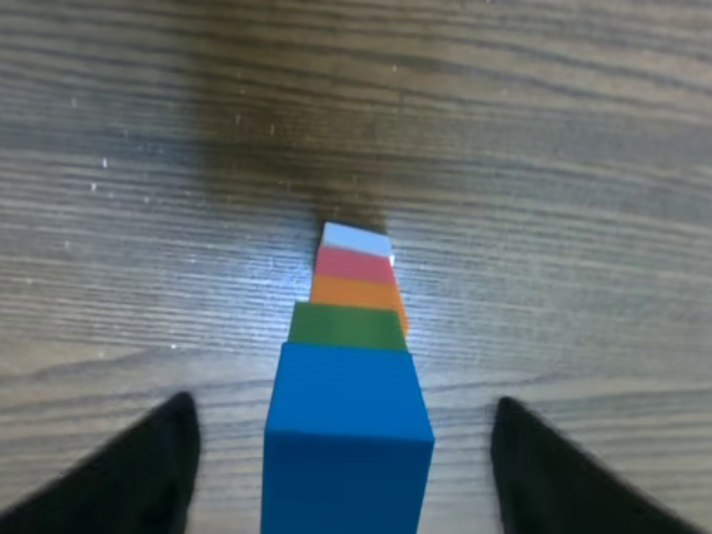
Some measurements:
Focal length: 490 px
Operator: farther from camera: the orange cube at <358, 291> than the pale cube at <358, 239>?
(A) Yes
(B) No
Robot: (B)
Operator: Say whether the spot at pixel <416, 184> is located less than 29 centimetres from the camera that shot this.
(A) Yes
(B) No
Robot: (A)
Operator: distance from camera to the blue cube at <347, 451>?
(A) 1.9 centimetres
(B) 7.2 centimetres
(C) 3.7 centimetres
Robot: (B)
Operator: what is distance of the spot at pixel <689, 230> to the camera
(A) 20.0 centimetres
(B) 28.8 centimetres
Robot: (A)
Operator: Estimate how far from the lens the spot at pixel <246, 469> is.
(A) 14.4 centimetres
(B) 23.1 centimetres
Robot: (B)
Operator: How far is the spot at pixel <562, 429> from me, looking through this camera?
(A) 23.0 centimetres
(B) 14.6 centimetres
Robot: (A)
